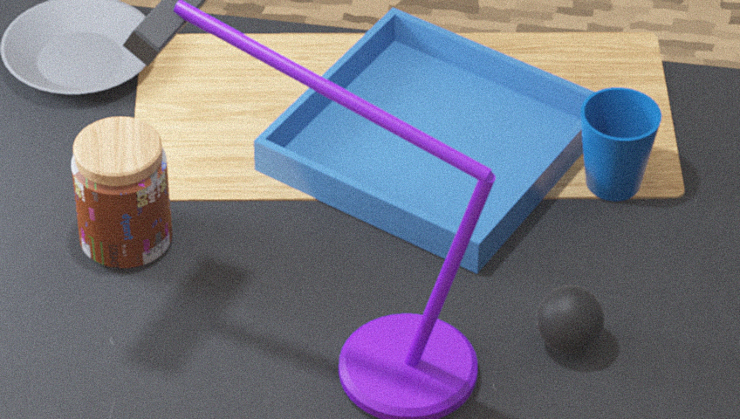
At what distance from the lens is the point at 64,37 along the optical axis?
2.141 metres

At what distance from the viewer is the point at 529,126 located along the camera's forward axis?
205.2cm

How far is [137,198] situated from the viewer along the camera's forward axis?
1861 millimetres

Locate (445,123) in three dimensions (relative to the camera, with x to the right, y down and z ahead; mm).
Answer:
(70, -80, 2053)

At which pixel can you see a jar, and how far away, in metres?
(121, 192), 1.853 metres

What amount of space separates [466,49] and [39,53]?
1.341ft

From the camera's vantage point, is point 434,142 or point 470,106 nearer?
point 434,142

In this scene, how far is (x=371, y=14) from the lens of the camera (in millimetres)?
3479

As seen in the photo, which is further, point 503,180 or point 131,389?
point 503,180

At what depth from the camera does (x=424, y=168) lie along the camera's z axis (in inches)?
79.07

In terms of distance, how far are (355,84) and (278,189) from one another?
6.24 inches

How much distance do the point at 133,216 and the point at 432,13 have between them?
1665 millimetres

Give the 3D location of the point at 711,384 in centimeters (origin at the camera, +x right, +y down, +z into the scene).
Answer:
(28.2, 14.5, 183.1)

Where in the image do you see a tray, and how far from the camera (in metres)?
[449, 106], 2.070 metres

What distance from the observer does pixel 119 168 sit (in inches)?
72.71

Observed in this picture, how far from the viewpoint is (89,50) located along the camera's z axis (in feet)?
6.979

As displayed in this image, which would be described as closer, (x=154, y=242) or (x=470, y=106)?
(x=154, y=242)

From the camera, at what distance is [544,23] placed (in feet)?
11.376

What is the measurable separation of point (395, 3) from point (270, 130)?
1530 mm
